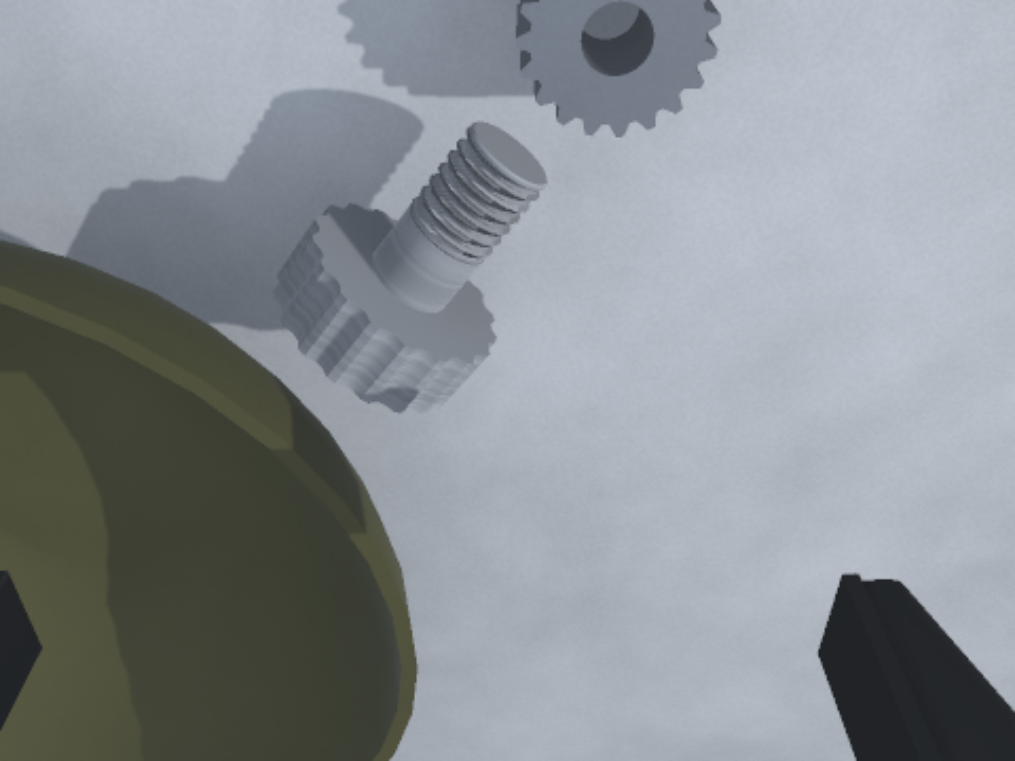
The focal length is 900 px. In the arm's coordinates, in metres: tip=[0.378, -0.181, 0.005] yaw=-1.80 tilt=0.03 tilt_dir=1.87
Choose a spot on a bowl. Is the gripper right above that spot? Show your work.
Bowl: at (81, 506)
Going straight down, the gripper lands at: (448, 387)
Offset right in the picture ≈ -0.092 m
Offset up in the picture ≈ -0.055 m
Picture right, in the arm's axes = (cos(yaw), sin(yaw)) = (cos(-1.80), sin(-1.80)) = (-0.227, -0.974)
Picture up, in the arm's axes = (-sin(yaw), cos(yaw)) = (0.974, -0.227)
Move = offset right × picture right + offset up × picture up = -0.092 × (-0.227, -0.974) + (-0.055) × (0.974, -0.227) = (-0.033, 0.102) m
New position = tip + move = (0.378, -0.181) + (-0.033, 0.102) = (0.345, -0.079) m
Length of the move = √((-0.033)² + 0.102²) = 0.107 m
Lined up (within 0.02 m)? 0.107 ≥ 0.02, so no
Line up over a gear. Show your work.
Gear: at (614, 64)
Going straight down, the gripper lands at: (448, 387)
Offset right in the picture ≈ 0.027 m
Offset up in the picture ≈ 0.051 m
Picture right, in the arm's axes = (cos(yaw), sin(yaw)) = (cos(-1.80), sin(-1.80)) = (-0.227, -0.974)
Picture up, in the arm's axes = (-sin(yaw), cos(yaw)) = (0.974, -0.227)
Move = offset right × picture right + offset up × picture up = 0.027 × (-0.227, -0.974) + 0.051 × (0.974, -0.227) = (0.044, -0.038) m
New position = tip + move = (0.378, -0.181) + (0.044, -0.038) = (0.422, -0.219) m
Length of the move = √(0.044² + (-0.038)²) = 0.058 m
Lined up before moving (within 0.02 m)? 0.058 ≥ 0.02, so no
